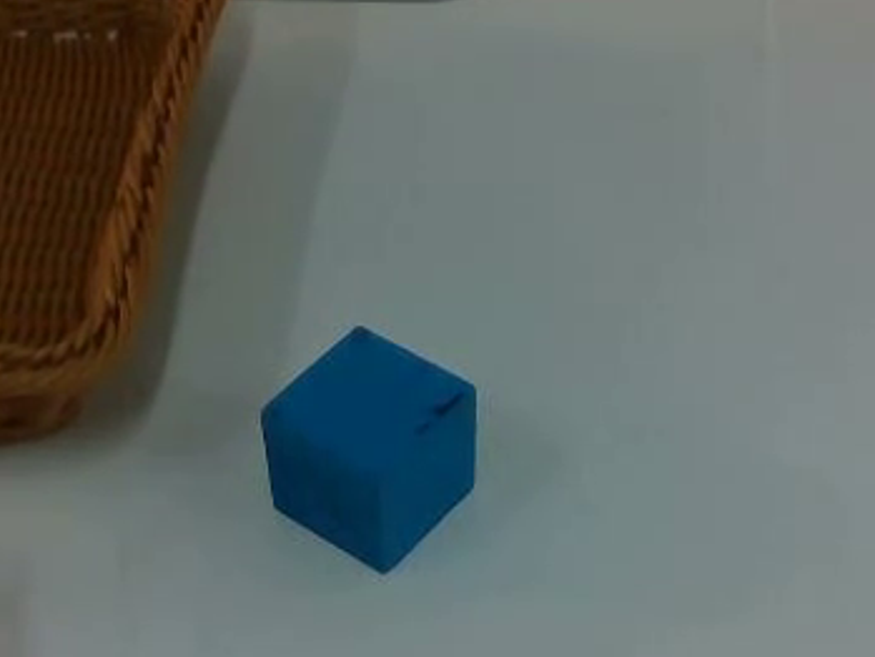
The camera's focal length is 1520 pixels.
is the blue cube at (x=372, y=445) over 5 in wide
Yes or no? no
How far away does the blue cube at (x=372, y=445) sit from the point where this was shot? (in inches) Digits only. 18.4
